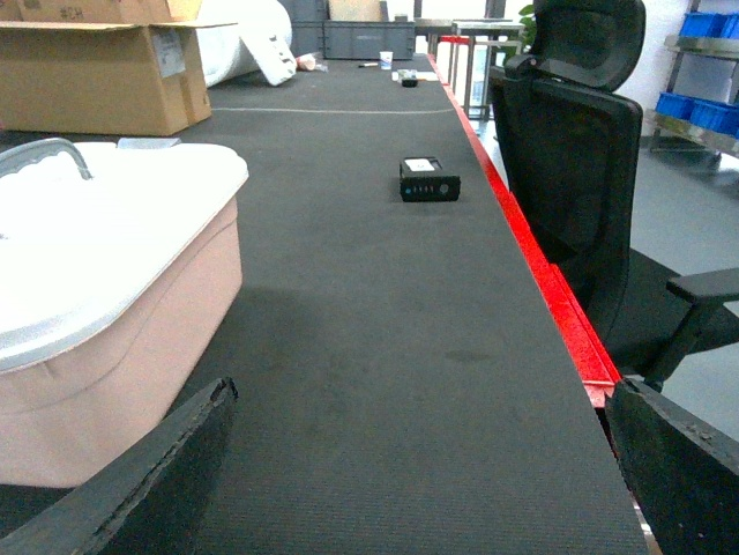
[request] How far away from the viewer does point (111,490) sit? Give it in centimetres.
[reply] Around 7.0 centimetres.
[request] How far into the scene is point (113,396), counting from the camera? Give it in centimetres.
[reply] Its depth is about 28.4 centimetres.
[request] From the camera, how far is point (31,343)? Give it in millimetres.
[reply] 222 millimetres, roughly.
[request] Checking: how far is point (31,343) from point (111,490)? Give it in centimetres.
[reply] Just about 19.7 centimetres.
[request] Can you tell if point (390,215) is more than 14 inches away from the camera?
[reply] Yes
